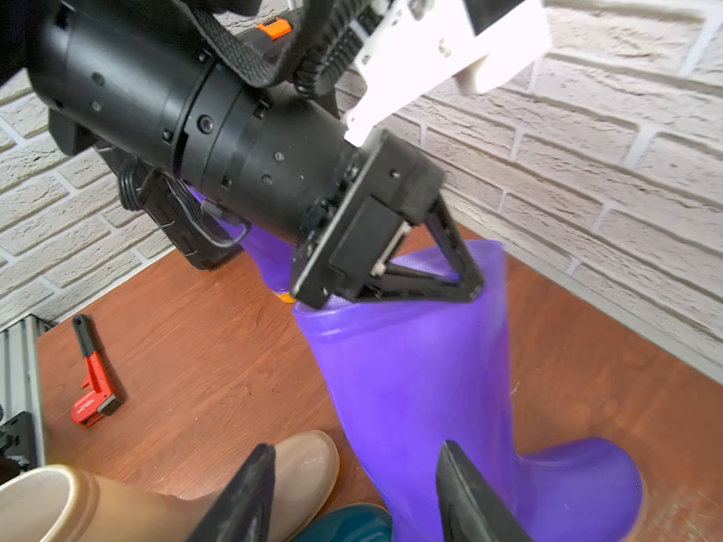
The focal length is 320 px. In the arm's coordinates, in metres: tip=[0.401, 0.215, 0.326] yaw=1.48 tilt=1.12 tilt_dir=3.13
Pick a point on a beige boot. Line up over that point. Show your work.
Beige boot: at (61, 518)
Where the gripper would land: (398, 509)
Error right in the image: about -0.152 m
Error up in the image: about -0.011 m
Image right, in the arm's axes = (cos(yaw), sin(yaw)) = (cos(1.48), sin(1.48)) = (0.091, 0.996)
Image up, in the arm's axes = (-sin(yaw), cos(yaw)) = (-0.996, 0.091)
Move = error right * image right + error up * image up = -0.152 * (0.091, 0.996) + (-0.011) * (-0.996, 0.091) = (-0.003, -0.152) m
Target = tip + move = (0.401, 0.215) + (-0.003, -0.152) = (0.398, 0.063) m
Distance to move = sqrt((-0.003)^2 + (-0.152)^2) = 0.152 m
Already lined up (within 0.02 m)? 0.152 >= 0.02, so no
